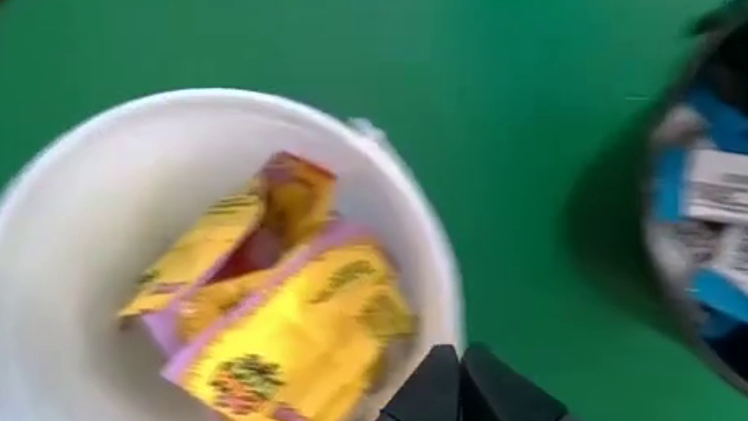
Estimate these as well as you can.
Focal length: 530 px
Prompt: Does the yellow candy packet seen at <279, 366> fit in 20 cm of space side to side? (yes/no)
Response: yes

